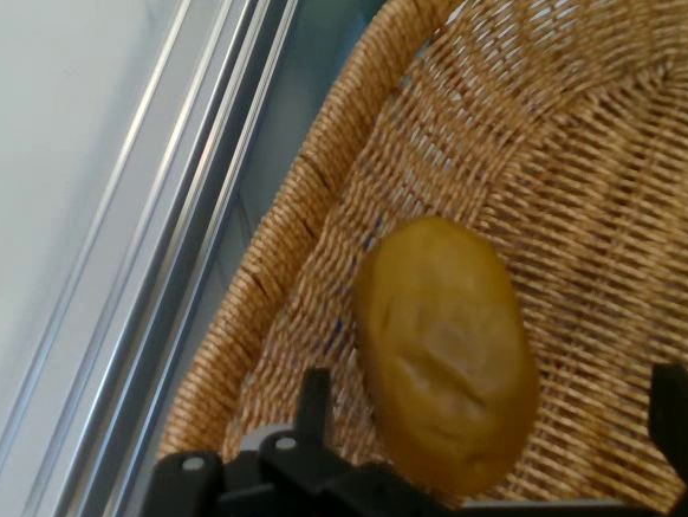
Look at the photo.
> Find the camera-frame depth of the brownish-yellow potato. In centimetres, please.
Depth: 21.5 cm.
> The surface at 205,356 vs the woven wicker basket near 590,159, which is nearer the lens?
The surface at 205,356 is the nearer one.
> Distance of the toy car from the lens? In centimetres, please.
The camera can't see the toy car from here.
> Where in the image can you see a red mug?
The camera can't see the red mug from here.
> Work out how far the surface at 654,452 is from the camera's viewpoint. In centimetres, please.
Maybe 23.6 cm.
